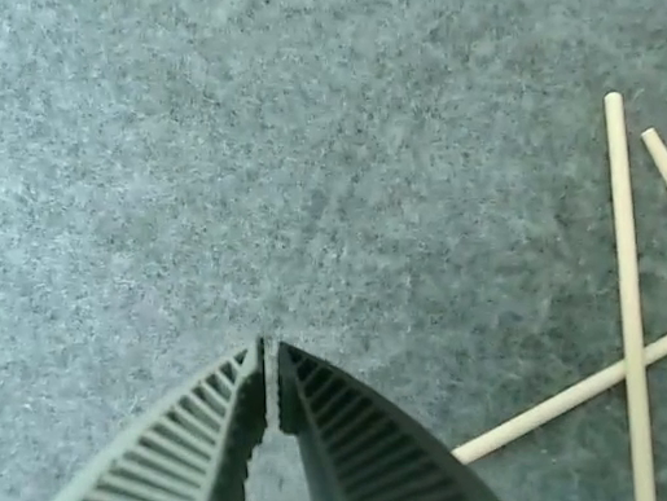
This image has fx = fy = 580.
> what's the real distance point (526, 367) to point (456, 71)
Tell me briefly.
Around 10.9 centimeters.
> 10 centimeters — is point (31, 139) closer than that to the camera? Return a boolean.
False
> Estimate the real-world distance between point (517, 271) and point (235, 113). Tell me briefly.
The distance is about 11.7 centimeters.
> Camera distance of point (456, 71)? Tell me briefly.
I'd estimate 21.9 centimeters.
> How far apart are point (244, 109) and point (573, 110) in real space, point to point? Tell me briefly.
It's about 12.0 centimeters.
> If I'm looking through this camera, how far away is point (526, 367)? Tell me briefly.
Roughly 20.4 centimeters from the viewpoint.
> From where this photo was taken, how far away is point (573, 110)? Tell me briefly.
About 21.7 centimeters from the camera.
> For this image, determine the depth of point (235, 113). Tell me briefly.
I'd estimate 21.6 centimeters.
